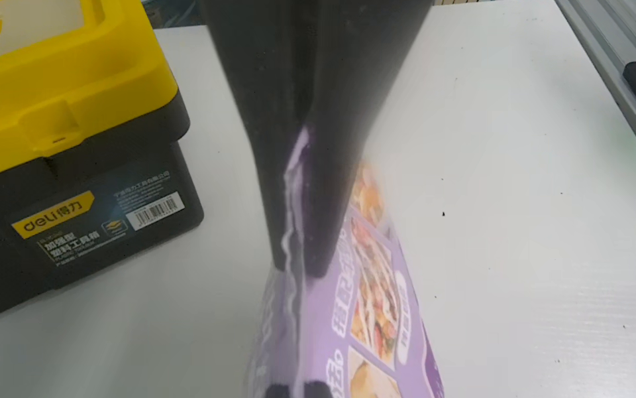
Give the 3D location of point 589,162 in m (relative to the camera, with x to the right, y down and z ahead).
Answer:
(0.227, -0.031, 0.386)

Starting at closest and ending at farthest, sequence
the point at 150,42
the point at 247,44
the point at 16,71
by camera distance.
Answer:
the point at 247,44 → the point at 16,71 → the point at 150,42

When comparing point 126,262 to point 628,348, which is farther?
point 126,262

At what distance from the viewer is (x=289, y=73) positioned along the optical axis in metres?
0.087

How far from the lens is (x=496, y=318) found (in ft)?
1.027

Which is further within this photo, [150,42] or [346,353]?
[150,42]

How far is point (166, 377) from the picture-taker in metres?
0.311

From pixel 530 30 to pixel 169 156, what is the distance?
43.6cm

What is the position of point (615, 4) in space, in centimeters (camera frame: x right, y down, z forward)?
(34.9, -21.6, 52.1)

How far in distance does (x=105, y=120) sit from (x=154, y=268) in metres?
0.141

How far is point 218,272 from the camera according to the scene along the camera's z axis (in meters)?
0.357

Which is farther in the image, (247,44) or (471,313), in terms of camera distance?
(471,313)

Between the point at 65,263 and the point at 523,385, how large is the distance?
1.074ft

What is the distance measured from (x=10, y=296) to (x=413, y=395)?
33.0cm

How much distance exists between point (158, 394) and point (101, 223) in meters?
0.121

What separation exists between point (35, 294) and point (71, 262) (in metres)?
0.042

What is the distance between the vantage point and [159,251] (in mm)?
377

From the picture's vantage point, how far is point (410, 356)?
6.35 inches

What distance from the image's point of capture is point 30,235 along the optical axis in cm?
31.0

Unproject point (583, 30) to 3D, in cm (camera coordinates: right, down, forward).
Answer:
(29.8, -18.0, 49.9)

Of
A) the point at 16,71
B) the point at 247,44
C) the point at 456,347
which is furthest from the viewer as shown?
the point at 456,347

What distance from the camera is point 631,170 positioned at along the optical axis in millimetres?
376

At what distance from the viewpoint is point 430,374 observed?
0.171 meters
